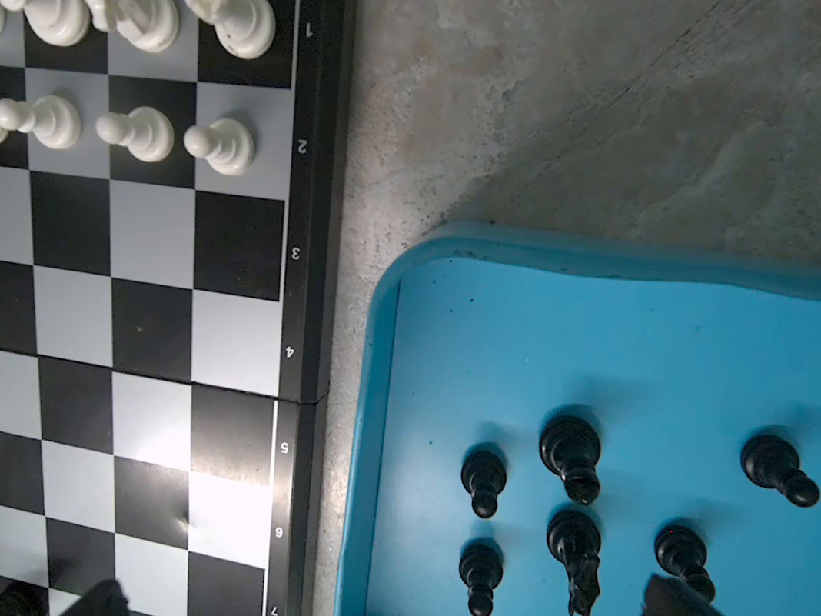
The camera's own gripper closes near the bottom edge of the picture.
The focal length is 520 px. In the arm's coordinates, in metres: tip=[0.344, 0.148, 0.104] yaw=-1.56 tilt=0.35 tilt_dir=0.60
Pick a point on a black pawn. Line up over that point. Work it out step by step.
Black pawn: pixel (770, 458)
Where the gripper would land: (429, 415)
Offset right in the picture ~ 0.106 m
Offset up in the picture ~ -0.003 m
Picture right, in the arm's axes = (cos(yaw), sin(yaw)) = (cos(-1.56), sin(-1.56)) = (0.011, -1.000)
Picture up, in the arm's axes = (-sin(yaw), cos(yaw)) = (1.000, 0.011)
Move = offset right * picture right + offset up * picture up = 0.106 * (0.011, -1.000) + (-0.003) * (1.000, 0.011) = (-0.002, -0.106) m
New position = tip + move = (0.344, 0.148) + (-0.002, -0.106) = (0.342, 0.042) m
Length of the move = sqrt((-0.002)**2 + (-0.106)**2) = 0.106 m
Lined up before moving (within 0.02 m)? 0.106 >= 0.02, so no
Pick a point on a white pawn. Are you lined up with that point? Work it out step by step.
White pawn: pixel (140, 131)
Where the gripper would land: (429, 415)
Offset right in the picture ~ -0.089 m
Offset up in the picture ~ 0.090 m
Picture right, in the arm's axes = (cos(yaw), sin(yaw)) = (cos(-1.56), sin(-1.56)) = (0.011, -1.000)
Picture up, in the arm's axes = (-sin(yaw), cos(yaw)) = (1.000, 0.011)
Move = offset right * picture right + offset up * picture up = -0.089 * (0.011, -1.000) + 0.090 * (1.000, 0.011) = (0.089, 0.090) m
New position = tip + move = (0.344, 0.148) + (0.089, 0.090) = (0.433, 0.238) m
Length of the move = sqrt(0.089**2 + 0.090**2) = 0.127 m
Lined up (within 0.02 m)? 0.127 >= 0.02, so no
